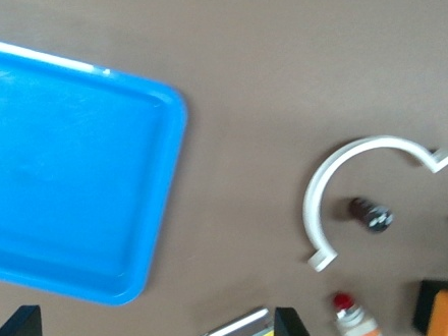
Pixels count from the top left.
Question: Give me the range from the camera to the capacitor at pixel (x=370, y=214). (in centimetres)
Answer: About 43.0 centimetres.

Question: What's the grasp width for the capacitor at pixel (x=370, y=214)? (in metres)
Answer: About 0.030 metres.

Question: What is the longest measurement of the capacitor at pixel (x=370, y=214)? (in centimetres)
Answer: About 5.1 centimetres.

